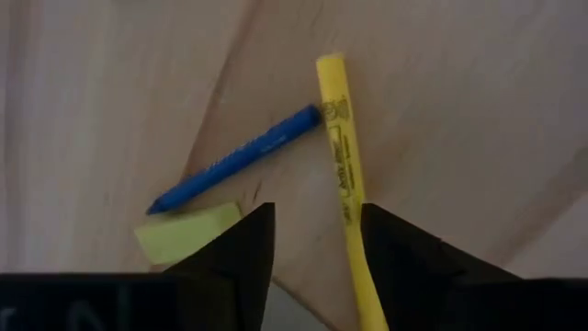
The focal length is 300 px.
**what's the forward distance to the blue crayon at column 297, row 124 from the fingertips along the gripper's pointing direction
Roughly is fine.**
about 1 cm

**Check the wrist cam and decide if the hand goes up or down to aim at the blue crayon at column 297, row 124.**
up

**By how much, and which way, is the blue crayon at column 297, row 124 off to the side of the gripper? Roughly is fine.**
1 cm left

